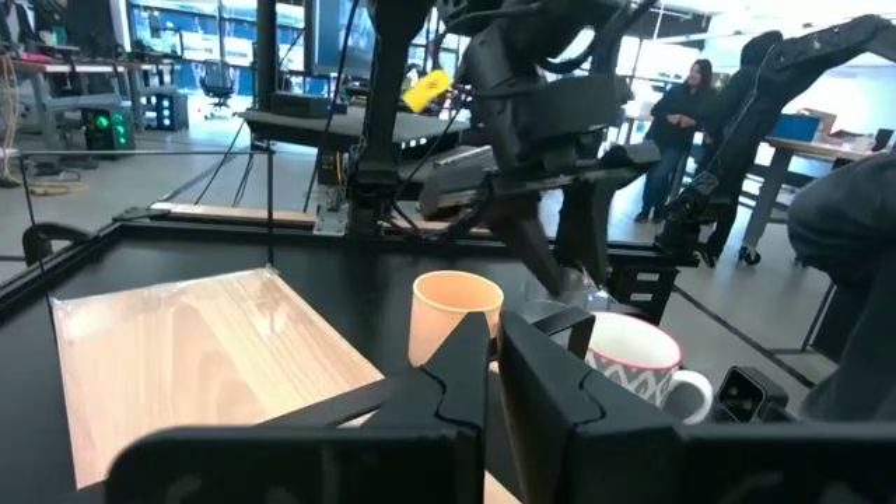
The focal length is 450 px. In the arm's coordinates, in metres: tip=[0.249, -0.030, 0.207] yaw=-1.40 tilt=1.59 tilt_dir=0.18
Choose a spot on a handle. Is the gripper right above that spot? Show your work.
Handle: pixel (689, 377)
Where the gripper would land: below the picture
Gap right in the picture ≈ 0.178 m
Gap up in the picture ≈ 0.186 m
Picture right, in the arm's axes = (cos(yaw), sin(yaw)) = (cos(-1.40), sin(-1.40)) = (0.170, -0.985)
Picture up, in the arm's axes = (-sin(yaw), cos(yaw)) = (0.985, 0.170)
Move = gap right × picture right + gap up × picture up = 0.178 × (0.170, -0.985) + 0.186 × (0.985, 0.170) = (0.213, -0.144) m
Goal = tip + move = (0.249, -0.030) + (0.213, -0.144) = (0.462, -0.174) m
Length of the move = √(0.213² + (-0.144)²) = 0.257 m
Lined up (within 0.02 m)? 0.257 ≥ 0.02, so no
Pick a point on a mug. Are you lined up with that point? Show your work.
Mug: pixel (633, 350)
Where the gripper would land: below the picture
Gap right in the picture ≈ 0.137 m
Gap up in the picture ≈ 0.197 m
Picture right, in the arm's axes = (cos(yaw), sin(yaw)) = (cos(-1.40), sin(-1.40)) = (0.170, -0.985)
Picture up, in the arm's axes = (-sin(yaw), cos(yaw)) = (0.985, 0.170)
Move = gap right × picture right + gap up × picture up = 0.137 × (0.170, -0.985) + 0.197 × (0.985, 0.170) = (0.217, -0.101) m
Goal = tip + move = (0.249, -0.030) + (0.217, -0.101) = (0.466, -0.131) m
Length of the move = √(0.217² + (-0.101)²) = 0.239 m
Lined up (within 0.02 m)? 0.239 ≥ 0.02, so no
